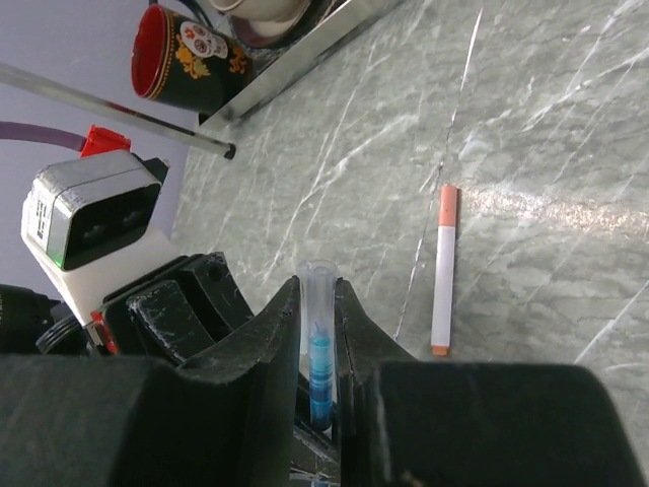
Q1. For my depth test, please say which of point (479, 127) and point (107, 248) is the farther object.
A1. point (479, 127)

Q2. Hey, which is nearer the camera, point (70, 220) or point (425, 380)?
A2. point (425, 380)

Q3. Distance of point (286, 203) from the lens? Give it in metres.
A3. about 0.451 m

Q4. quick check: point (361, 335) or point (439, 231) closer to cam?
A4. point (361, 335)

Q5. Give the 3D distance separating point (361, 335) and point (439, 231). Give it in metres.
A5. about 0.214 m

